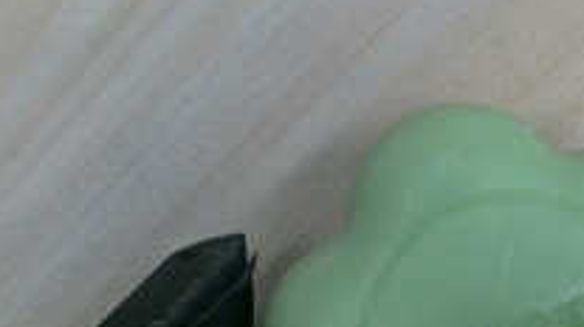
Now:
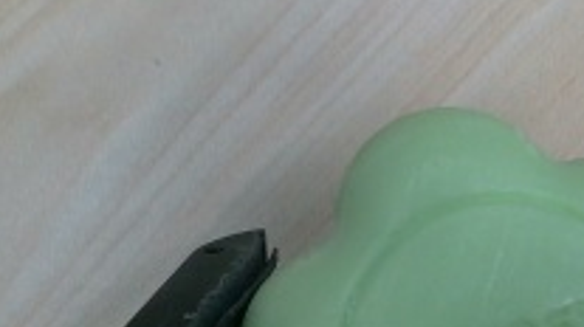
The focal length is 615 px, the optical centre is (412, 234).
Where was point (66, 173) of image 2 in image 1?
[40, 6]
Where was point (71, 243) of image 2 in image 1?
[46, 89]
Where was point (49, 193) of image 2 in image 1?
[20, 29]
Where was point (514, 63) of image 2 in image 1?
out of view
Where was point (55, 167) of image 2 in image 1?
out of view
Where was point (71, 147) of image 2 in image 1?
out of view
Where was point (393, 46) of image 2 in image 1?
out of view
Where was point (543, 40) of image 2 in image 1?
out of view
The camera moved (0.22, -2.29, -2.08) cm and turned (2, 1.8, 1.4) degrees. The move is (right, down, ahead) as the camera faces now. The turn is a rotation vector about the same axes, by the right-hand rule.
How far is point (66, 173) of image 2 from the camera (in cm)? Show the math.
Same point in image 1: (40, 6)
Lens distortion: small
Without the rotation = (40, 6) rotated by (-2, -1.8, -1.4) degrees = (13, 35)
Parallax in y = 35 - 173 = -138 px
Pixels from centre = 35 - 234 = -199 px
Depth = (focal length · move down - pixels from centre · move ahead) / parallax = (615 · (-2.29) - (-199) · (-2.08)) / (-138) = (-1408.35 - 413.92) / (-138) = -1822.27 / (-138) = 13.2 cm
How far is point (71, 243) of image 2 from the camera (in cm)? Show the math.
Same point in image 1: (46, 89)
Lens distortion: small
Without the rotation = (46, 89) rotated by (-2, -1.8, -1.4) degrees = (19, 118)
Parallax in y = 118 - 243 = -125 px
Pixels from centre = 118 - 234 = -116 px
Depth = (focal length · move down - pixels from centre · move ahead) / parallax = (615 · (-2.29) - (-116) · (-2.08)) / (-125) = (-1408.35 - 241.28) / (-125) = -1649.63 / (-125) = 13.2 cm
